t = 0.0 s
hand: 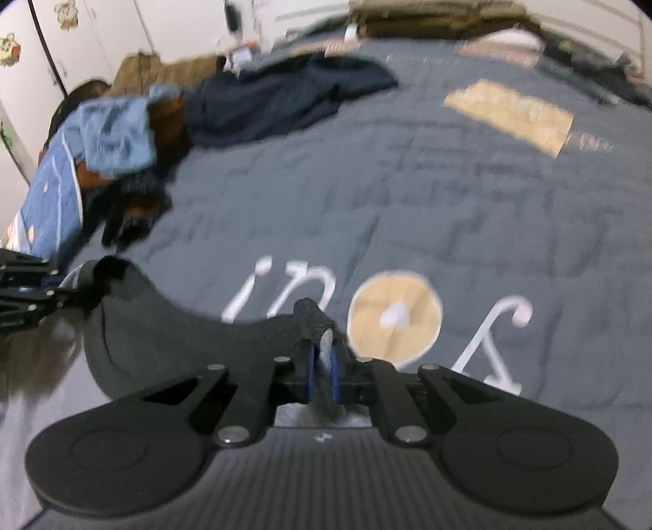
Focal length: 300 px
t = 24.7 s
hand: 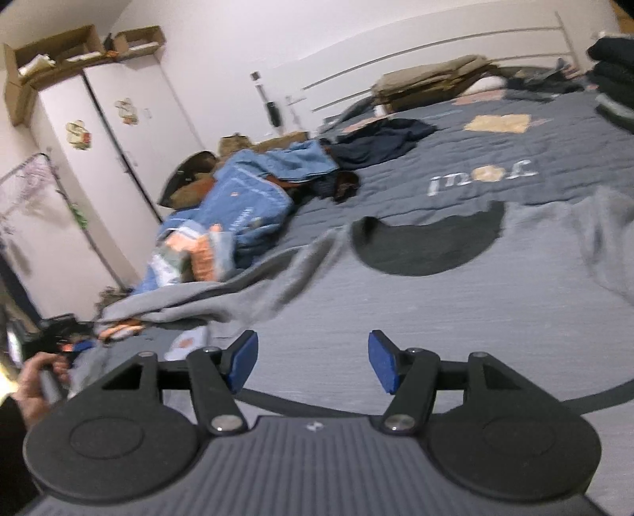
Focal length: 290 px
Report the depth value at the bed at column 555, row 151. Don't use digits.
thirty-nine centimetres
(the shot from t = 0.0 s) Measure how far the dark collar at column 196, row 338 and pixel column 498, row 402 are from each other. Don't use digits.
sixteen centimetres
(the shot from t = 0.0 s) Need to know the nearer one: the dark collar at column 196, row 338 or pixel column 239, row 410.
pixel column 239, row 410
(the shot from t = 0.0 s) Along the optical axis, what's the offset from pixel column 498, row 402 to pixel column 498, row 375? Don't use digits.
eight centimetres
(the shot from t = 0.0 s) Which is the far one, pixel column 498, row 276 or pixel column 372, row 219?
pixel column 372, row 219
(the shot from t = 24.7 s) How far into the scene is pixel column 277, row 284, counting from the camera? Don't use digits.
forty-one centimetres
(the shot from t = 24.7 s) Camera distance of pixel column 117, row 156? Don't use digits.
one hundred sixty-eight centimetres
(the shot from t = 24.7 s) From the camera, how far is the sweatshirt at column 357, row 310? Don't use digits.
thirty centimetres
